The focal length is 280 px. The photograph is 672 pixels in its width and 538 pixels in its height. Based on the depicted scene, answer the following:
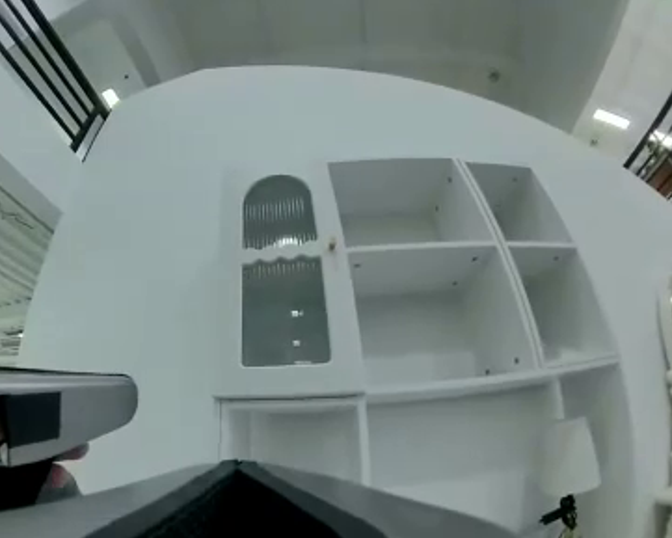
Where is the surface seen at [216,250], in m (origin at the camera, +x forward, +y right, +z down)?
(0.996, -0.436, -0.082)

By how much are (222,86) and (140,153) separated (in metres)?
0.795

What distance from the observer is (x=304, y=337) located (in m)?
0.548

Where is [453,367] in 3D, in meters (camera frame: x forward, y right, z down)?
(0.815, 0.354, 0.271)

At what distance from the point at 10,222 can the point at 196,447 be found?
88.72 inches

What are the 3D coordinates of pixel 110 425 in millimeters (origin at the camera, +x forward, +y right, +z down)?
(82, -94, 66)

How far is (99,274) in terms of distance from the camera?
3.019 ft

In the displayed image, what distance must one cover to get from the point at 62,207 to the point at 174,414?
1.434m

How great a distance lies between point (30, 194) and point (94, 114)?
1.195 metres

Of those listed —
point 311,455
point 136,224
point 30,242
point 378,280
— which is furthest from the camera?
point 30,242

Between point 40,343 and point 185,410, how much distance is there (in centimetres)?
81.9

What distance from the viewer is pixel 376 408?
29.34 inches

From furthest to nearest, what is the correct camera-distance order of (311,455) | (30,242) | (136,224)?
(30,242), (136,224), (311,455)

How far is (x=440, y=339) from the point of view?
0.856 metres

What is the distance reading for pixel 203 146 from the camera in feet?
4.440

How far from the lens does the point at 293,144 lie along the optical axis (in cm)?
133.9

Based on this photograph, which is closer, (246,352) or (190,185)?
(246,352)

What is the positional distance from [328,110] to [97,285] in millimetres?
1454

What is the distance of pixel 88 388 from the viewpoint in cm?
7.6

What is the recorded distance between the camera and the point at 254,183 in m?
0.775

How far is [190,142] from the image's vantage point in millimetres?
1383

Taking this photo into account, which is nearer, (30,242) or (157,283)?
(157,283)
